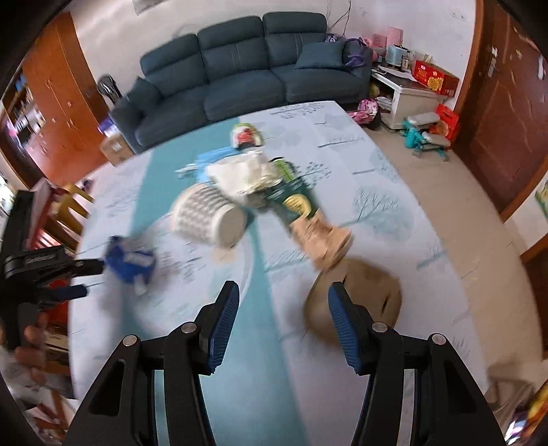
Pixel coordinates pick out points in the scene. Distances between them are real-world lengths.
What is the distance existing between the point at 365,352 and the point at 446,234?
146.9cm

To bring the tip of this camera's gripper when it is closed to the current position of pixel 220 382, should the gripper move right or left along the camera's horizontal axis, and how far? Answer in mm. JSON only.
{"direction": "left", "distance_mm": 78}

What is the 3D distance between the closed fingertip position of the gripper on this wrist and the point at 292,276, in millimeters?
143

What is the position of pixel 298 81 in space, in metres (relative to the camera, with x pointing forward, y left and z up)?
(1.399, -0.128, 1.246)

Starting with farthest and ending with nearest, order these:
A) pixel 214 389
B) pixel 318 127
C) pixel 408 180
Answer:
pixel 408 180 → pixel 318 127 → pixel 214 389

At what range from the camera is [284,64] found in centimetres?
161.1

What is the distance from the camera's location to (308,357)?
8.49 inches

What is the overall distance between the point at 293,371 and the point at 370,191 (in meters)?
0.296

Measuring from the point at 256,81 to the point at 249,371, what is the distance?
191.2 centimetres

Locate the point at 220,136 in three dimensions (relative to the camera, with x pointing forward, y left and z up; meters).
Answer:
(0.459, 0.153, 0.236)

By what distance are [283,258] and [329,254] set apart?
0.071 metres

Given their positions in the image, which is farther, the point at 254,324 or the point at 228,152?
the point at 228,152

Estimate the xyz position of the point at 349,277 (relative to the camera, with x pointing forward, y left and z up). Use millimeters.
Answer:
(211, -71, -47)

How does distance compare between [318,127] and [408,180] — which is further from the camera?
[408,180]

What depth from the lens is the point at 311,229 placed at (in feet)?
0.848

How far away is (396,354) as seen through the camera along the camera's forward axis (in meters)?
0.065

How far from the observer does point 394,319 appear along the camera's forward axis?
19.0 centimetres

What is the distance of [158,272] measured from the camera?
290mm

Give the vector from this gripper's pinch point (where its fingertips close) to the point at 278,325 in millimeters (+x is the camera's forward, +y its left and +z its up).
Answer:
(110, 6, -76)

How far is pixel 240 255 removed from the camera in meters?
0.293

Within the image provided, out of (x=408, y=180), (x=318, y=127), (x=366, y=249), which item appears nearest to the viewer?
(x=366, y=249)

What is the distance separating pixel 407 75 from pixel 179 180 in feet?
7.233

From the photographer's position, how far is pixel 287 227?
0.307m

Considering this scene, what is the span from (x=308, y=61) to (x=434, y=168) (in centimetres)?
146.5

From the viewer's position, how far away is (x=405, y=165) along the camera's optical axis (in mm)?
1416

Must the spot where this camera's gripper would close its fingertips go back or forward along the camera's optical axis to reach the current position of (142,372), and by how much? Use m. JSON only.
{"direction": "back", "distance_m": 0.073}

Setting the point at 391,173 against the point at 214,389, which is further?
the point at 391,173
